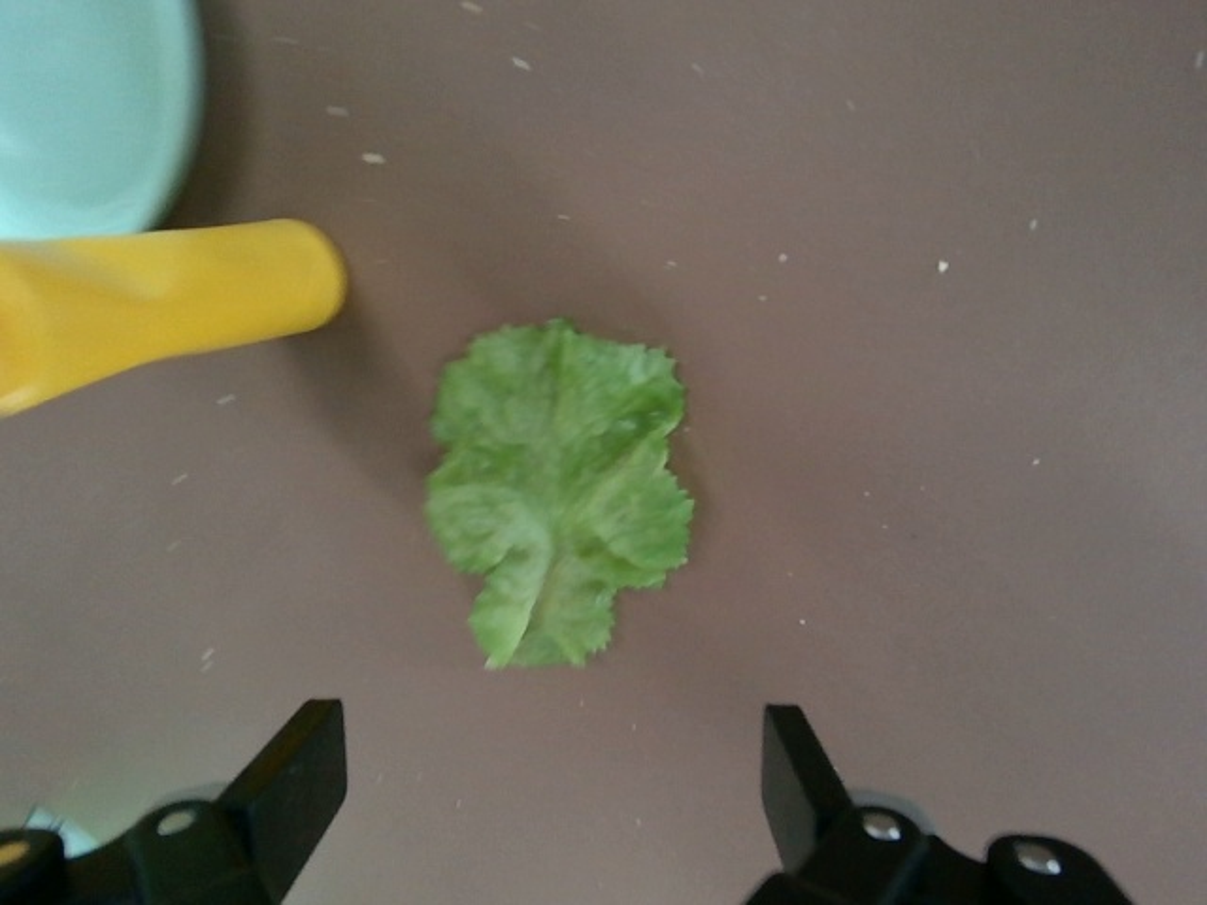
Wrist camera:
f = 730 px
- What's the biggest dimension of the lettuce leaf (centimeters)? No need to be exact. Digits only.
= 15
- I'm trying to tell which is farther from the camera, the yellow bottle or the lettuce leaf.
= lettuce leaf
